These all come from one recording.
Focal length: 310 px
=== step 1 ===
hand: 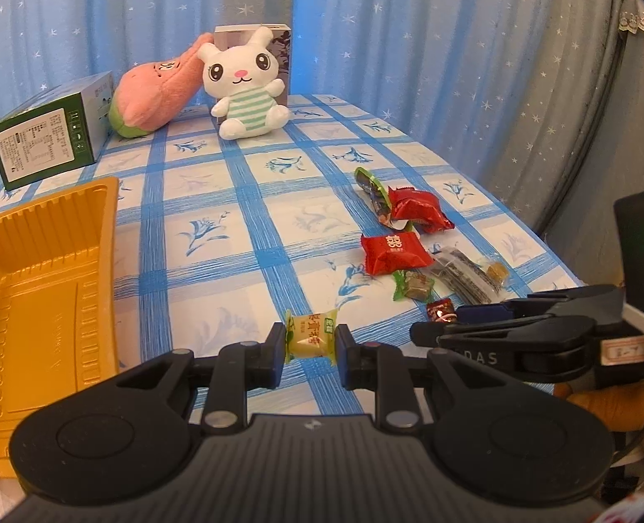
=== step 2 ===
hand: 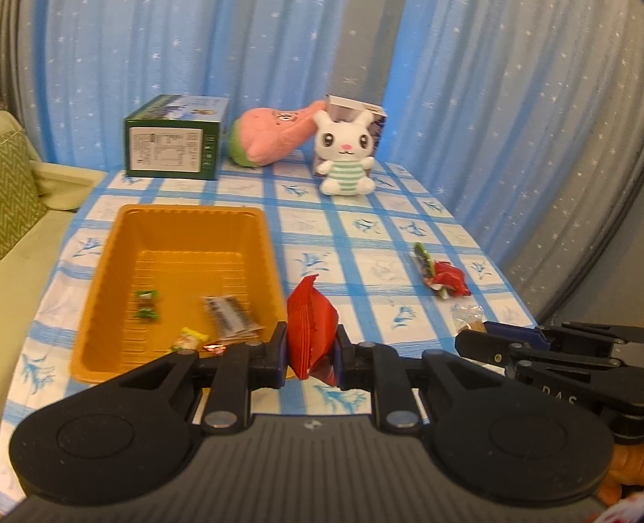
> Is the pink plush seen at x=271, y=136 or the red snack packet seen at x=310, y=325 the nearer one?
The red snack packet
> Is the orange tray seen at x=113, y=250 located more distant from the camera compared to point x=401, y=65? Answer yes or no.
No
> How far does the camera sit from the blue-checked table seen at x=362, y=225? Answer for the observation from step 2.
~59.5 cm
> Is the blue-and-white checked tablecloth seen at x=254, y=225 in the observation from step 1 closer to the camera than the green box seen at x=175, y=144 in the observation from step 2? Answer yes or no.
Yes
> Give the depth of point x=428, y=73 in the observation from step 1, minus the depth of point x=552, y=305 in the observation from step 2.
-49.0 cm
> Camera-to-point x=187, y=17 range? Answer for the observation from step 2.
~62.2 cm
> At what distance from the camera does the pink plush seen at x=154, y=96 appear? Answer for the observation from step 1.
~41.1 cm
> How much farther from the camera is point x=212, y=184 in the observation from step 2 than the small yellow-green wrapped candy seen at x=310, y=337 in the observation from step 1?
44.3 cm
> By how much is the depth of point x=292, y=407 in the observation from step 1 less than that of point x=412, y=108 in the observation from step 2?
65.1 cm
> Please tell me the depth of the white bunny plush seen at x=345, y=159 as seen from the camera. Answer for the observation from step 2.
~61.9 cm
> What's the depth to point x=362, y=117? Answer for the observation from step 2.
~61.8 cm
